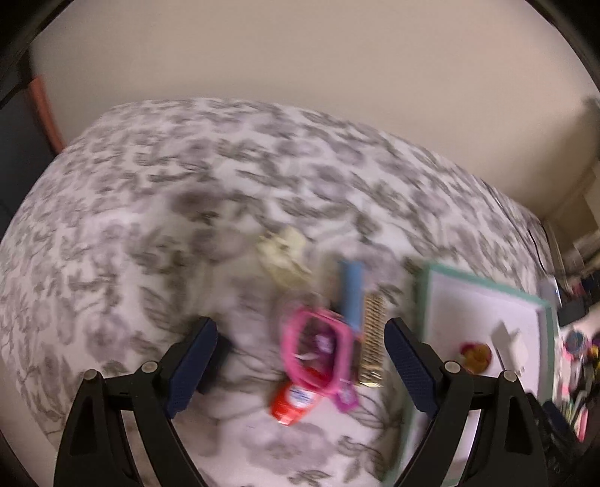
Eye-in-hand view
Who's farther from the camera here, pixel (173,235) or pixel (230,138)?
pixel (230,138)
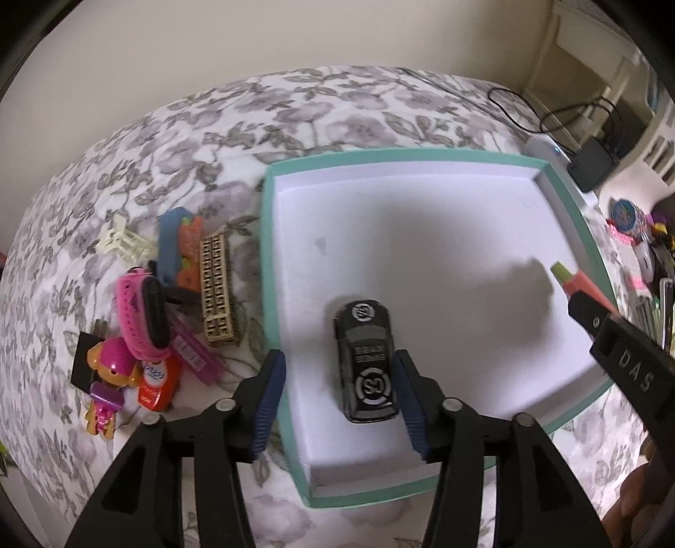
Who's farther from the camera here, pixel (471,366) or pixel (479,258)?
pixel (479,258)
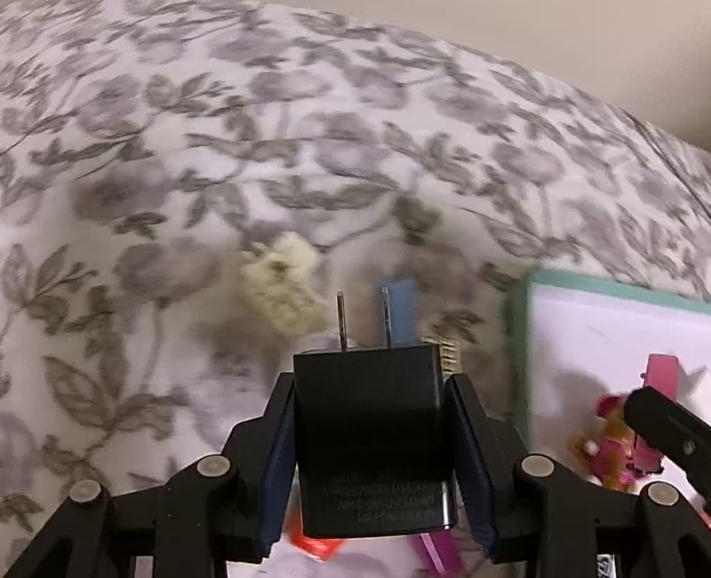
Who's farther from the camera here, pixel (85,26) or pixel (165,264)?
pixel (85,26)
